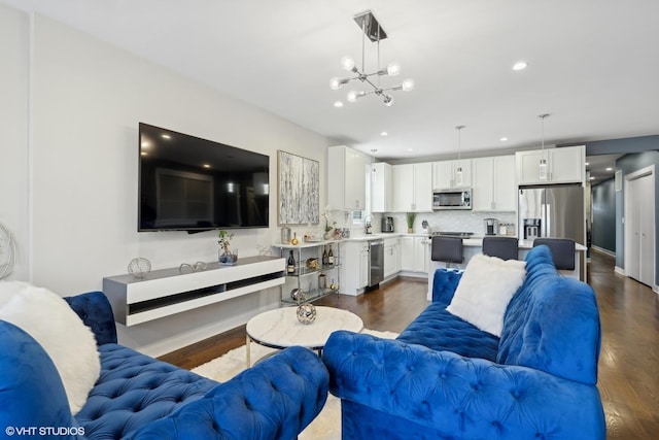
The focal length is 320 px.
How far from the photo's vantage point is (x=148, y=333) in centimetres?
287

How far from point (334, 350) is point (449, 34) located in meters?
2.41

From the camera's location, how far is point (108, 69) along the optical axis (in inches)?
102

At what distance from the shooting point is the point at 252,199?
12.3 feet

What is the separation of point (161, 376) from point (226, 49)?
95.5 inches

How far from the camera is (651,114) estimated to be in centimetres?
421

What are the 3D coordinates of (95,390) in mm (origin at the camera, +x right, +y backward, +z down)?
(-1060, -1461, 769)

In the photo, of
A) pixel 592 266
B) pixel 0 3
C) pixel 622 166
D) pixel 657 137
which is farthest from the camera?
pixel 592 266

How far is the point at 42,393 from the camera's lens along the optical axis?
0.69 meters

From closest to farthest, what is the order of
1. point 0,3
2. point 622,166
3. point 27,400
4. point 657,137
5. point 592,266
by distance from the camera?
point 27,400 → point 0,3 → point 657,137 → point 622,166 → point 592,266

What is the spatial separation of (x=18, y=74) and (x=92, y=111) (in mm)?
437

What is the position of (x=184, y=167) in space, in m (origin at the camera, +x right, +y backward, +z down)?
(-1.33, -2.97, -0.48)

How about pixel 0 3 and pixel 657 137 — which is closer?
pixel 0 3

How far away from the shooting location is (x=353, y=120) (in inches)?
177

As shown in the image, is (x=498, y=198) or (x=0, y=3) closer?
(x=0, y=3)

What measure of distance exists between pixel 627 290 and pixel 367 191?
4768 mm

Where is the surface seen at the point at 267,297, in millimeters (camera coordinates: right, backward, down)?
(-803, -4164, 996)

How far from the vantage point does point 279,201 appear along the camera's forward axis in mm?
4289

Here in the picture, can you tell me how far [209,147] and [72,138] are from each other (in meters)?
1.09

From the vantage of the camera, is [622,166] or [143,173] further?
[622,166]

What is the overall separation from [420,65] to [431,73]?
0.73 feet

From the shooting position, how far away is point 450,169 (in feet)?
21.2

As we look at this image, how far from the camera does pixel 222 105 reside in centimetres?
354
